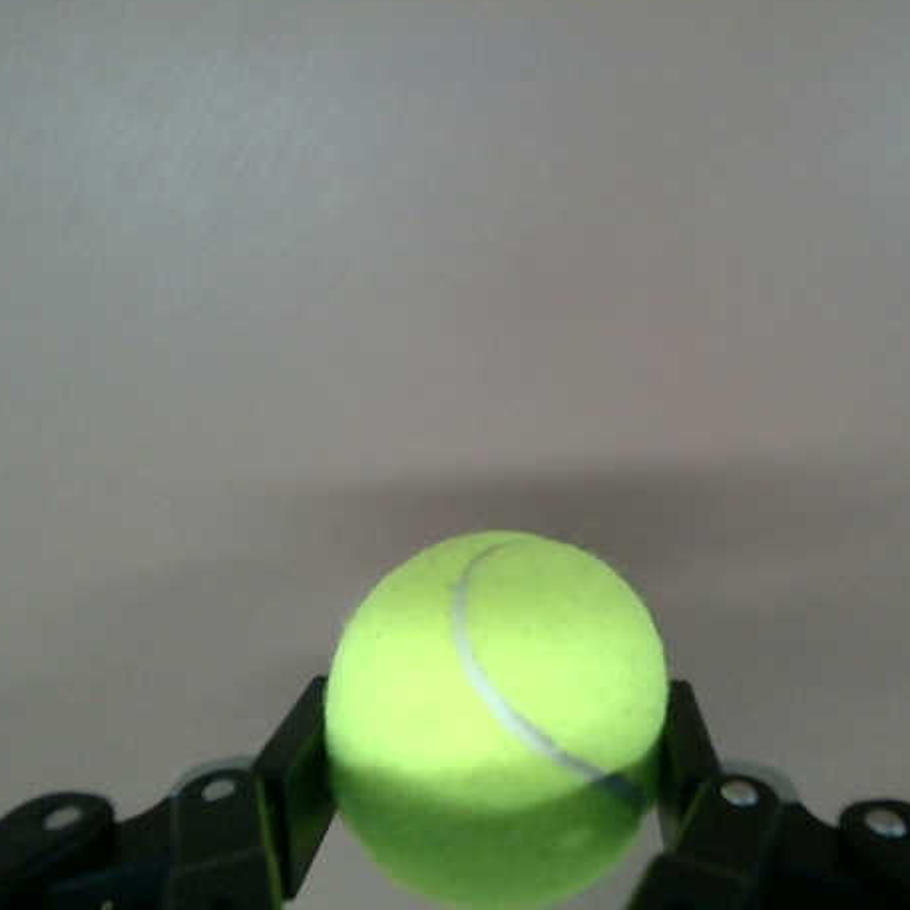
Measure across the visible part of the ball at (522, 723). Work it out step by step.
Real span ≈ 5.7 cm
Edges: (325, 699), (657, 741)
Span in the image = √((657 − 325)² + (741 − 699)²) = 335 px
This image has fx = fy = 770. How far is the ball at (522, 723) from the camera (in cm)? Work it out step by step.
Distance from the camera = focal length × real span / span in the image = 770 × 5.7 / 335 = 13.1 cm
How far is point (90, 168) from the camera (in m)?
0.225
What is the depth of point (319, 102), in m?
0.237
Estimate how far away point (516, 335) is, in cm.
26.1
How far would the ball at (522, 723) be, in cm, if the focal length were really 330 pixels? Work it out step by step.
Distance from the camera = focal length × real span / span in the image = 330 × 5.7 / 335 = 5.6 cm
